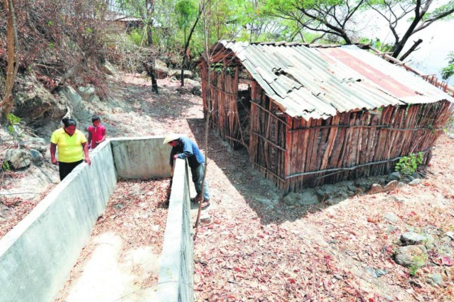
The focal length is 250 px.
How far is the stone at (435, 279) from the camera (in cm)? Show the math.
Endpoints: (426, 280), (442, 280)
True size ≈ 28.8 cm
Apparent size = 442 − 426 = 16 px
Distance from the camera = focal length × true size ÷ apparent size = 250 × 28.8 ÷ 16 = 450.0 cm
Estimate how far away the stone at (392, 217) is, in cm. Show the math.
Endpoints: (385, 213), (397, 221)
True size ≈ 33.2 cm
Apparent size = √((397 − 385)² + (221 − 213)²) = 14 px
Distance from the camera = focal length × true size ÷ apparent size = 250 × 33.2 ÷ 14 = 592.9 cm
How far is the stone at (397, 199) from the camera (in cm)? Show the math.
Endpoints: (390, 197), (404, 202)
True size ≈ 37.8 cm
Apparent size = √((404 − 390)² + (202 − 197)²) = 15 px
Distance from the camera = focal length × true size ÷ apparent size = 250 × 37.8 ÷ 15 = 630.0 cm
